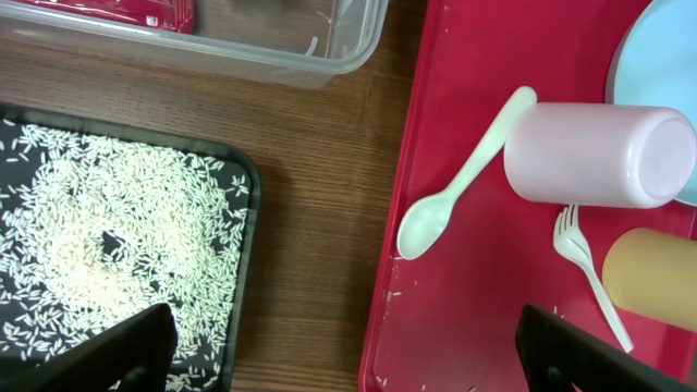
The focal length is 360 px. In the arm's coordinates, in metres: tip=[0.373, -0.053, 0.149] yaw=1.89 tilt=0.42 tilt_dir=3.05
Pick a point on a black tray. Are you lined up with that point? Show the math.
Black tray: at (20, 114)
Spot straight below the gripper: (307, 228)
Gap right in the image ~ -0.173 m
Gap up in the image ~ 0.073 m
Image right, in the arm's axes = (cos(yaw), sin(yaw)) = (cos(1.89), sin(1.89)) = (-0.314, 0.949)
Image up, in the arm's axes = (-sin(yaw), cos(yaw)) = (-0.949, -0.314)
Move = gap right * image right + gap up * image up = -0.173 * (-0.314, 0.949) + 0.073 * (-0.949, -0.314) = (-0.015, -0.187) m
New position = tip + move = (0.373, -0.053) + (-0.015, -0.187) = (0.358, -0.240) m
Length of the move = sqrt((-0.015)**2 + (-0.187)**2) = 0.188 m
Lined up (within 0.02 m)? 0.188 >= 0.02, so no
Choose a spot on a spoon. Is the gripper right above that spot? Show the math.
Spoon: at (427, 217)
Spot straight below the gripper: (307, 228)
Gap right in the image ~ 0.087 m
Gap up in the image ~ 0.008 m
Image right, in the arm's axes = (cos(yaw), sin(yaw)) = (cos(1.89), sin(1.89)) = (-0.314, 0.949)
Image up, in the arm's axes = (-sin(yaw), cos(yaw)) = (-0.949, -0.314)
Move = gap right * image right + gap up * image up = 0.087 * (-0.314, 0.949) + 0.008 * (-0.949, -0.314) = (-0.035, 0.080) m
New position = tip + move = (0.373, -0.053) + (-0.035, 0.080) = (0.338, 0.027) m
Length of the move = sqrt((-0.035)**2 + 0.080**2) = 0.087 m
Lined up (within 0.02 m)? 0.087 >= 0.02, so no
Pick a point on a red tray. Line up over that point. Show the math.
Red tray: at (499, 44)
Spot straight below the gripper: (307, 228)
Gap right in the image ~ 0.143 m
Gap up in the image ~ 0.138 m
Image right, in the arm's axes = (cos(yaw), sin(yaw)) = (cos(1.89), sin(1.89)) = (-0.314, 0.949)
Image up, in the arm's axes = (-sin(yaw), cos(yaw)) = (-0.949, -0.314)
Move = gap right * image right + gap up * image up = 0.143 * (-0.314, 0.949) + 0.138 * (-0.949, -0.314) = (-0.176, 0.092) m
New position = tip + move = (0.373, -0.053) + (-0.176, 0.092) = (0.197, 0.039) m
Length of the move = sqrt((-0.176)**2 + 0.092**2) = 0.199 m
Lined up before moving (within 0.02 m)? 0.199 >= 0.02, so no
